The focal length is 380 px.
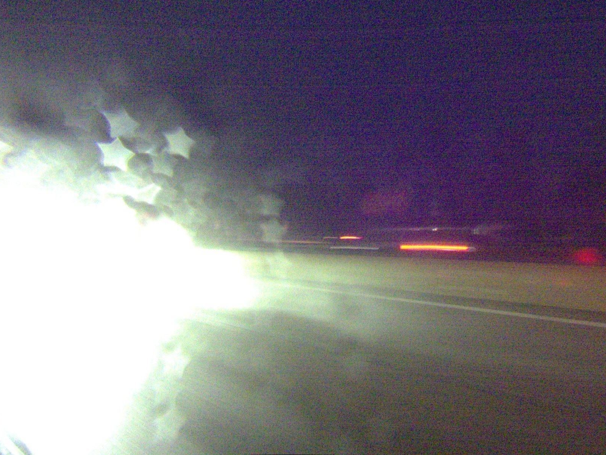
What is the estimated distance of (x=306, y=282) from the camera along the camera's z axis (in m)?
11.3

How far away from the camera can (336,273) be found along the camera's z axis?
35.4 ft

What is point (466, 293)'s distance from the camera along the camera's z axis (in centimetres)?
834

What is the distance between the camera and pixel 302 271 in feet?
38.1

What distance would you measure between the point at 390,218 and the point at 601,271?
5510 mm

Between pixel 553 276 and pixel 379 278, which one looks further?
pixel 379 278

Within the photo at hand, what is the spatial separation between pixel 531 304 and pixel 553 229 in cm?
2132

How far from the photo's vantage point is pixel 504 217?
85.8ft

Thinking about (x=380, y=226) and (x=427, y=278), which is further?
(x=380, y=226)

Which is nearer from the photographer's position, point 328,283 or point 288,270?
point 328,283

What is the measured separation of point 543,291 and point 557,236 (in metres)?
21.1

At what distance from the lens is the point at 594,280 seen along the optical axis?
23.1 feet

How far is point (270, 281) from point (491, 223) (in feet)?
32.8

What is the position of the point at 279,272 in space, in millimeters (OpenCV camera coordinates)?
(-753, 1413, 12252)

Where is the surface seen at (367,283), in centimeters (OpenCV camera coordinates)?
(170, 143, 1007)

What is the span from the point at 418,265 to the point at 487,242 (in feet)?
26.6

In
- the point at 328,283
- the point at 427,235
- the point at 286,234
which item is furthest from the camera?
the point at 286,234

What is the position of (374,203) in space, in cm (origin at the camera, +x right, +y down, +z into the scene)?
(220, -71, 1163)

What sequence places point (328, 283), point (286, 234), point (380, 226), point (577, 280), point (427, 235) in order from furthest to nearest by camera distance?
point (286, 234) > point (427, 235) > point (380, 226) > point (328, 283) > point (577, 280)

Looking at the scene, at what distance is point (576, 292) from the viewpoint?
716 cm

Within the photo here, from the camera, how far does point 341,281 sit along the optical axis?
34.7 feet

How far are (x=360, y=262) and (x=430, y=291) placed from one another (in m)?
2.10

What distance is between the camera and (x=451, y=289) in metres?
8.59
